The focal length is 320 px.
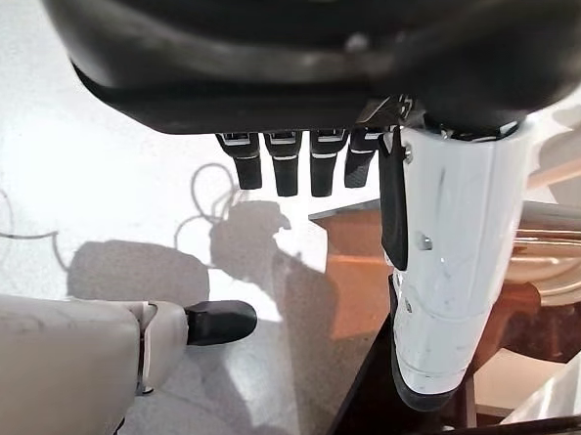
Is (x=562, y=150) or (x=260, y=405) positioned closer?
(x=260, y=405)

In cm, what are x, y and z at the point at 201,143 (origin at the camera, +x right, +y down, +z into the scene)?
(-16.2, -13.5, 57.2)

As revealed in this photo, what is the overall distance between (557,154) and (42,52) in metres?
1.122

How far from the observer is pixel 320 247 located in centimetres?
57.0

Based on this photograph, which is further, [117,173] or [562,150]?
[562,150]

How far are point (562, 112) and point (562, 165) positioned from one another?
313 millimetres

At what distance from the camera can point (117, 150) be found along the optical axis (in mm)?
537

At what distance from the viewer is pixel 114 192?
51.9 cm

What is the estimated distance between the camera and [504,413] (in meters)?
0.556

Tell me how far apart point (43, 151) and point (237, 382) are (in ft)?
1.560

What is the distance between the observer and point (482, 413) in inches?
22.25

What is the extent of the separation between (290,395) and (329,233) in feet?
0.898

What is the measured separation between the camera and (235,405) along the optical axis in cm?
47.4

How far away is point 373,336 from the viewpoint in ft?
1.813

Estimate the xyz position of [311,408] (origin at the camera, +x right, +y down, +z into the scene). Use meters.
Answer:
(0.033, 0.302, 0.498)

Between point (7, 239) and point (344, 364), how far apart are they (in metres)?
0.552

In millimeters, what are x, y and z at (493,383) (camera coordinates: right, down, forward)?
(371, 304, 562)

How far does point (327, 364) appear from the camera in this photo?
521 mm

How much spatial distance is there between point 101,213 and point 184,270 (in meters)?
0.158

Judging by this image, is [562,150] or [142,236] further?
[562,150]

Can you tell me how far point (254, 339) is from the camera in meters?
0.504
